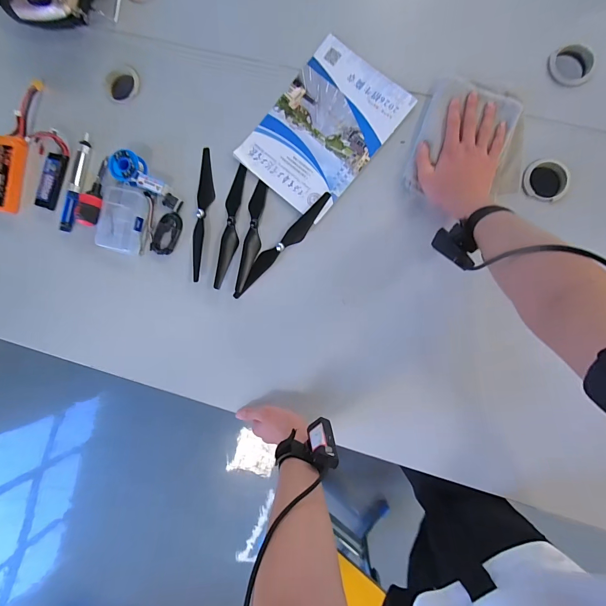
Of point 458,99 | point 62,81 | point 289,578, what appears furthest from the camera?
point 62,81

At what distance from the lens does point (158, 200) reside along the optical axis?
587 mm

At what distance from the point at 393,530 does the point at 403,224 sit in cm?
106.1

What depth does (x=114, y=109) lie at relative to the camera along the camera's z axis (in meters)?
0.594

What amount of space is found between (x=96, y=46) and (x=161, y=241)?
0.344m

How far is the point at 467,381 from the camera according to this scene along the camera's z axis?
0.538 meters

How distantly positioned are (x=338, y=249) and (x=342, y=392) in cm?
25.0

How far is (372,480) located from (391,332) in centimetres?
95.7

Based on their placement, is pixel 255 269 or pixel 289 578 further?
pixel 255 269

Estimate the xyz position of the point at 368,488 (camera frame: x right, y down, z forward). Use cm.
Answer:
(25.0, 71.1, 128.4)

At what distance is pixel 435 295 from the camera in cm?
54.3

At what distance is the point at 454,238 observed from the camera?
17.69 inches

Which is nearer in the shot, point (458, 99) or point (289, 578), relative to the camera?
point (289, 578)

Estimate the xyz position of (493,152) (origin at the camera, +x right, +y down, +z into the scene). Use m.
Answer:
(0.290, -0.230, 0.513)

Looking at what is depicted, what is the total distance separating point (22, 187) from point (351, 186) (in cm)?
58.7

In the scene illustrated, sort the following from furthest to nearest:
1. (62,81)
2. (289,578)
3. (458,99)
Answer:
(62,81) → (458,99) → (289,578)

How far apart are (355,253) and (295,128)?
231 millimetres

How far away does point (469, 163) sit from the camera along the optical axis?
49.9 cm

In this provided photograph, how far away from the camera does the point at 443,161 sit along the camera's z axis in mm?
510

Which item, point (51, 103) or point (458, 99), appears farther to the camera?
point (51, 103)

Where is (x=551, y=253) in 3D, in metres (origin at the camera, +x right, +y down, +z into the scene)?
(0.232, -0.047, 0.314)

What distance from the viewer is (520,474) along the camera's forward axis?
531 millimetres

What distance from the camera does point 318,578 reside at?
1.021 feet
